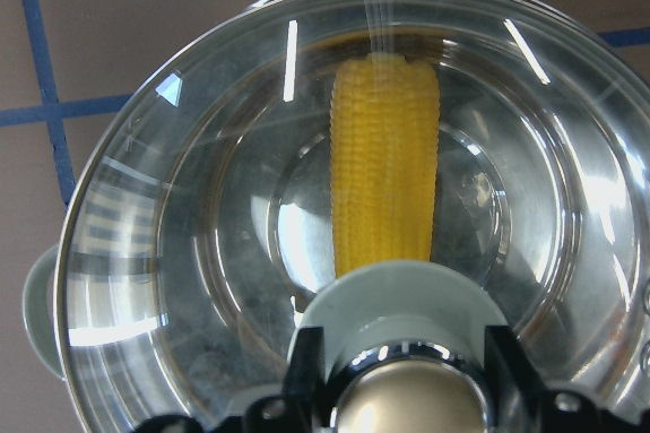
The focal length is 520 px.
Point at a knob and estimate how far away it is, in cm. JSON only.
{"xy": [396, 413], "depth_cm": 12.7}
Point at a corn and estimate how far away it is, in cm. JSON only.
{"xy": [384, 162], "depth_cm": 23.3}
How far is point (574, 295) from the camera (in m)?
0.267
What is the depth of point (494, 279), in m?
0.298
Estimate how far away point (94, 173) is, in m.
0.181
